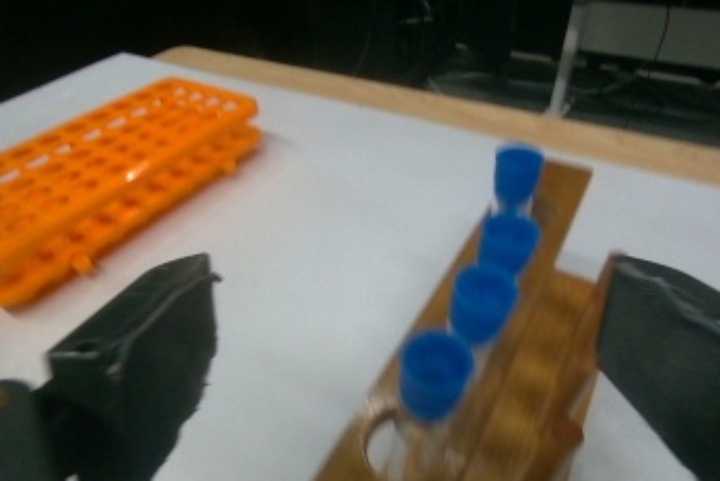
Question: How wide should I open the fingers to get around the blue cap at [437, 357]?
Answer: Around 1.4 centimeters, I'd say.

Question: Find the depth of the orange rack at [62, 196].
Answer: The depth is 30.3 centimeters.

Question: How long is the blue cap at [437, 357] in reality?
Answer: My estimate is 2.1 centimeters.

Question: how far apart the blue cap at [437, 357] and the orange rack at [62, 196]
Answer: approx 29.8 centimeters

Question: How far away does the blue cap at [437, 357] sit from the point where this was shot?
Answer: It's roughly 10.5 centimeters from the lens.

